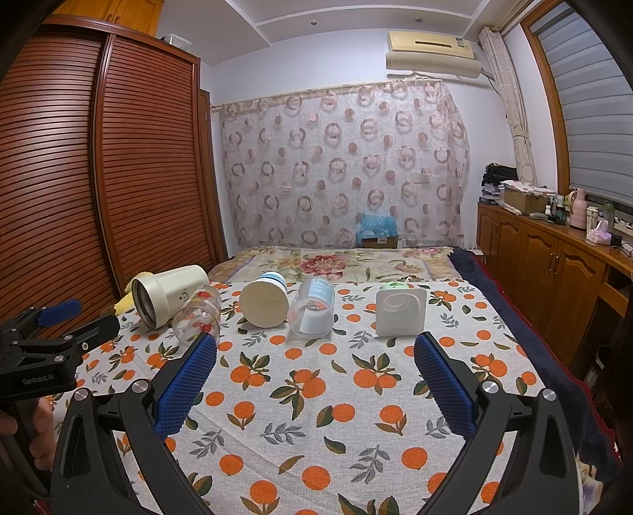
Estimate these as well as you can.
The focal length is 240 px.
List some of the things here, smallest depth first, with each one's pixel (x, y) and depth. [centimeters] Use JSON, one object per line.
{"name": "white cylindrical container", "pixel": [157, 298], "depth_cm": 31.7}
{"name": "white cylindrical container", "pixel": [264, 302], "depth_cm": 32.8}
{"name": "white cylindrical container", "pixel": [310, 315], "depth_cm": 34.8}
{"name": "wooden cabinet", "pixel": [508, 228], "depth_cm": 134.7}
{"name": "cardboard box", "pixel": [389, 242], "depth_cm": 195.5}
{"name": "blue plastic bag", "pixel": [370, 226], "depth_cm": 209.1}

